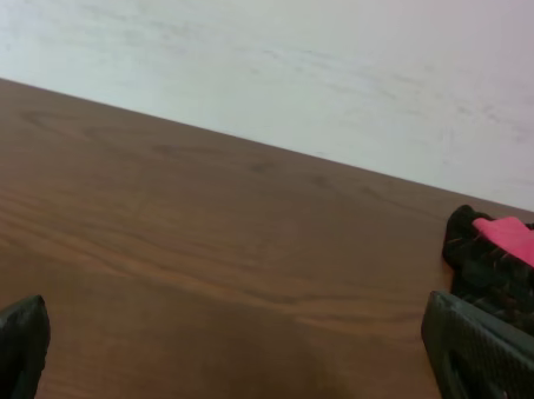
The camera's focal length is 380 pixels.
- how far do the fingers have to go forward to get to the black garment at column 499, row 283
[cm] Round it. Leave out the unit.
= 26
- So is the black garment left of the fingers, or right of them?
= right
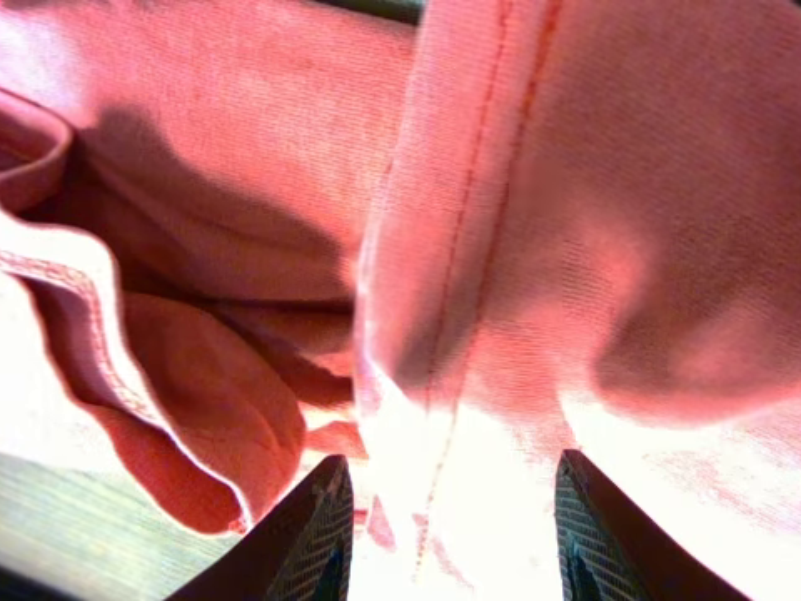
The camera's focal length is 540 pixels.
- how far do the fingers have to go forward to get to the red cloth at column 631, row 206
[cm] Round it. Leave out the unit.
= 2
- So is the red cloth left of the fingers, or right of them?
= right
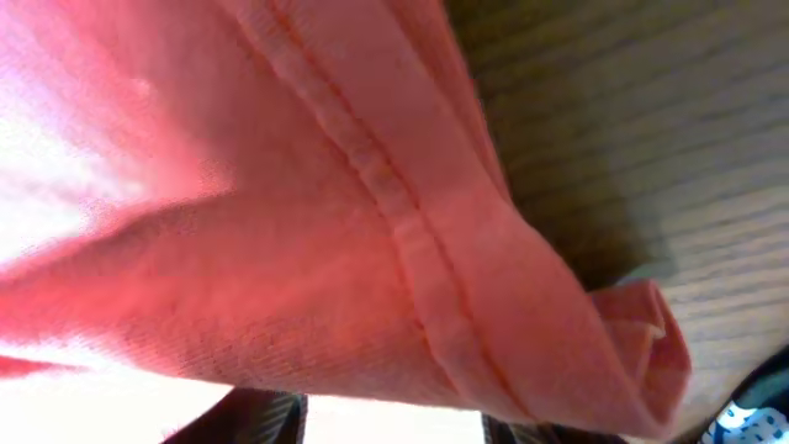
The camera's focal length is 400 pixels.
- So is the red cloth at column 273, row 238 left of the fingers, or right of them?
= left
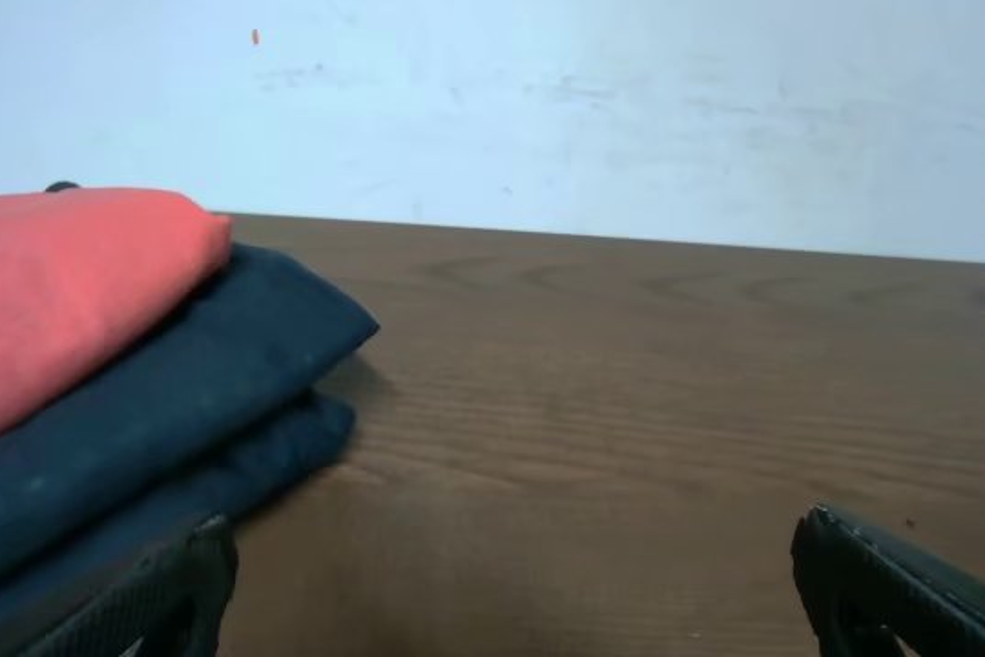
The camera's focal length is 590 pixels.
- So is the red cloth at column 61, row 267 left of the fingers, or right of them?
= left
